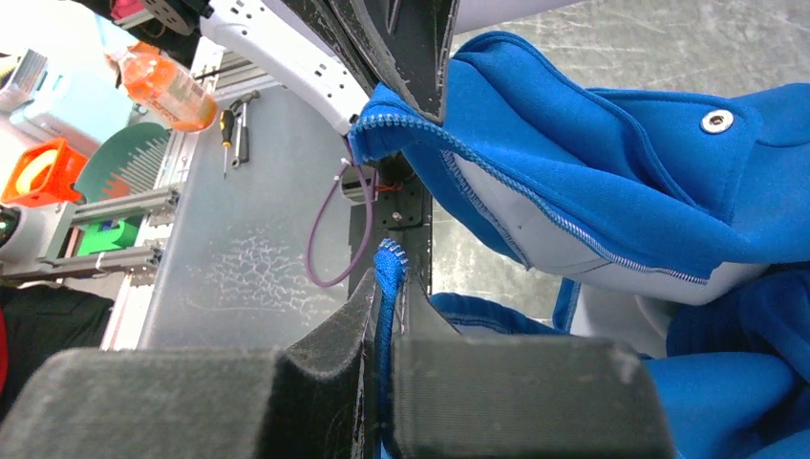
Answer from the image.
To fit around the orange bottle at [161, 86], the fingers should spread 96 millimetres.
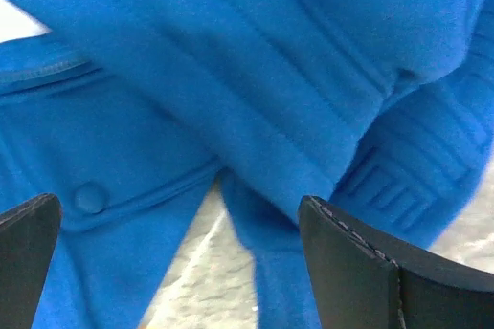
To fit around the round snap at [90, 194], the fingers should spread 16 millimetres.
